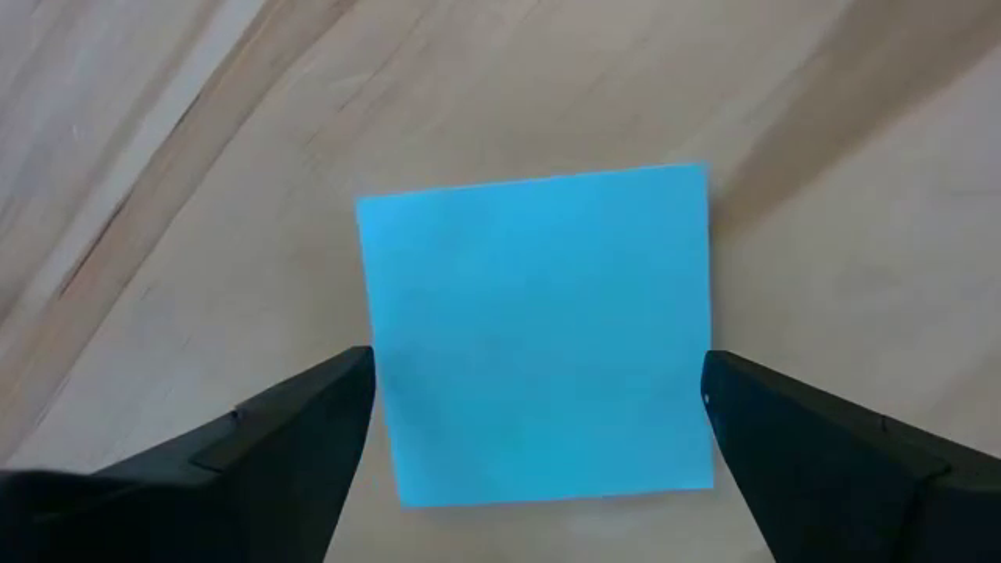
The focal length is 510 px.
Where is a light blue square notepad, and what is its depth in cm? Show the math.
Location: (537, 332)
Opposite edges: (530, 181), (555, 499)
Span in the image = √((555 − 530)² + (499 − 181)²) = 319 px
Real span ≈ 7.5 cm
Distance = focal length × real span / span in the image = 510 × 7.5 / 319 = 12.0 cm
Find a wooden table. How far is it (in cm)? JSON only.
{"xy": [186, 172], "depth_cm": 11.8}
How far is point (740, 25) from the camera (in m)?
0.108
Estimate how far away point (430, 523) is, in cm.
13.5
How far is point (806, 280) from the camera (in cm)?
11.9
